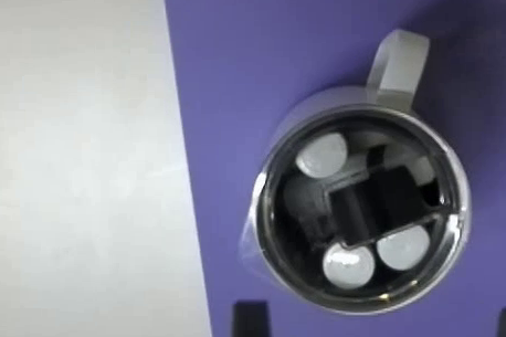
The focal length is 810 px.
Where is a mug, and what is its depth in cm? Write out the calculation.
Location: (351, 123)
Opposite edges: (250, 209), (454, 153)
Size in pixels = sqrt((454 - 250)**2 + (209 - 153)**2) = 212 px
Physical size ~ 8.1 cm
Depth = focal length * physical size / size in pixels = 810 * 8.1 / 212 = 30.9 cm
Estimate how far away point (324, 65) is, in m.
0.397
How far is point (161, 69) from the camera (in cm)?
40.5
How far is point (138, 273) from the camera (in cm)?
43.8
